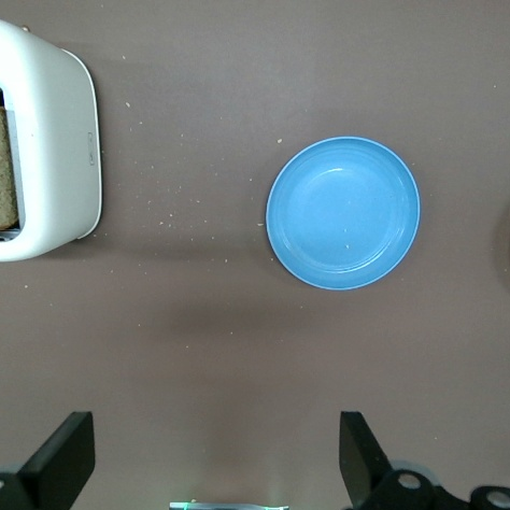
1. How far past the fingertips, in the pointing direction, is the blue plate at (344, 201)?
39.6 centimeters
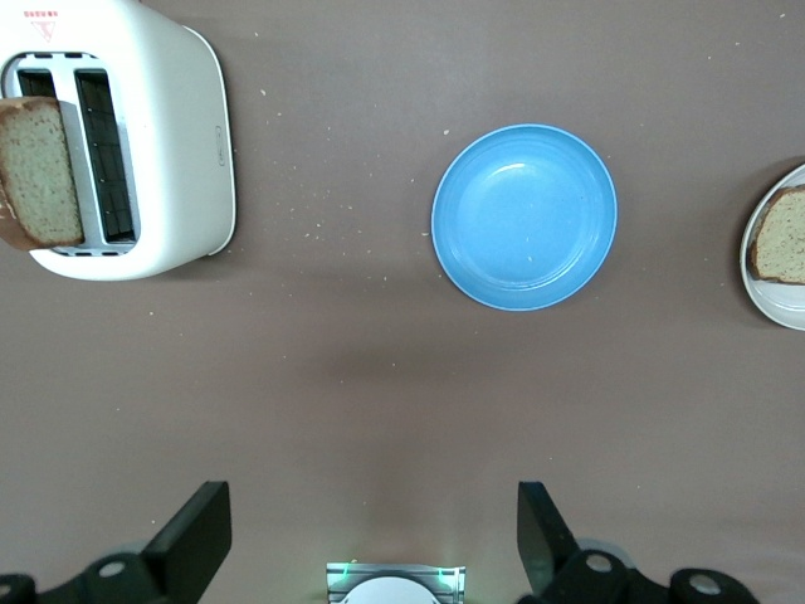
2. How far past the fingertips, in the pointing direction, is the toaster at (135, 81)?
21.3 centimeters
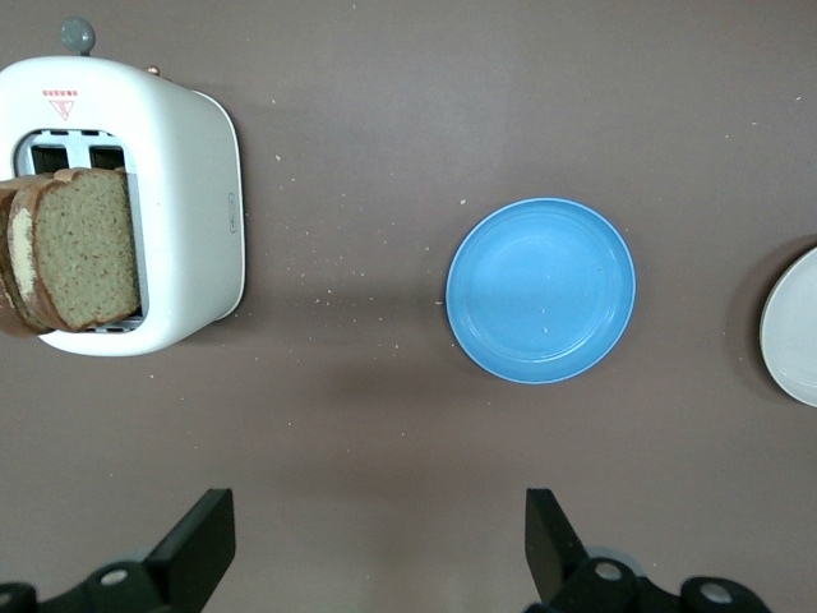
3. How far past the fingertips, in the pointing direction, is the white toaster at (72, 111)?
19.9 centimeters
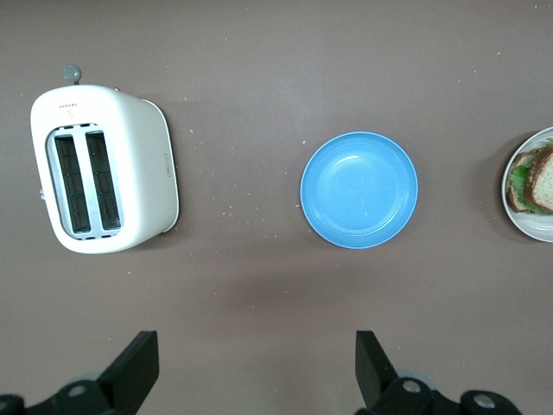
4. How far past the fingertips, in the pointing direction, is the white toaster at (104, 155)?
31.0 centimeters
